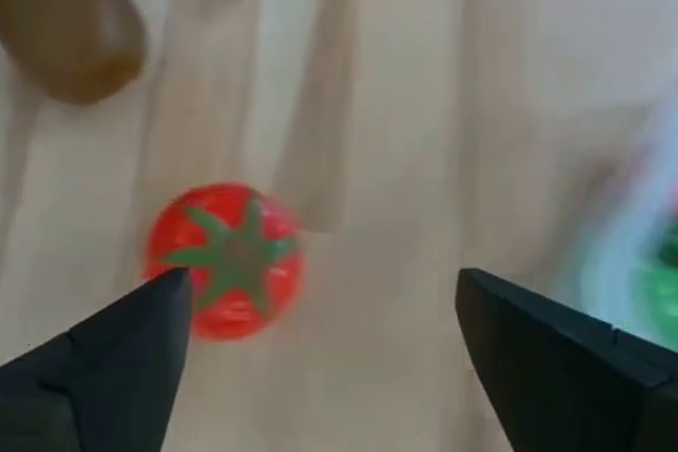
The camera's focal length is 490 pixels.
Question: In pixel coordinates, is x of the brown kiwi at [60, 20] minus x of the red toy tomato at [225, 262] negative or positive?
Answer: negative

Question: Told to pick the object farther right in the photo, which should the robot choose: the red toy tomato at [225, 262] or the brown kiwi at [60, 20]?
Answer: the red toy tomato

